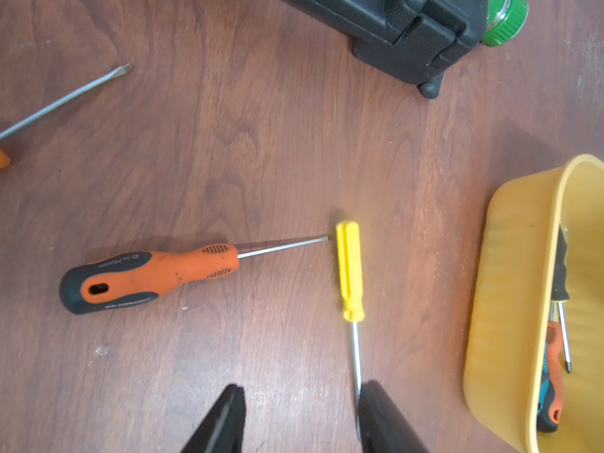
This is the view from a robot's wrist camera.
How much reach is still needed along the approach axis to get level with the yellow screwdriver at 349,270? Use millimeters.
104 mm

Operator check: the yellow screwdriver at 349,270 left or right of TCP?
right

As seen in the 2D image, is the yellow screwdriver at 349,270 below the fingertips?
no

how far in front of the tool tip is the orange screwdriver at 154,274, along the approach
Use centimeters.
6 cm

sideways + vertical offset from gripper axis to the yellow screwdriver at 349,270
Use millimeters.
right: 32 mm, down: 23 mm

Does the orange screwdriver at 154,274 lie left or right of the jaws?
left

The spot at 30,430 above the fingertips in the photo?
no

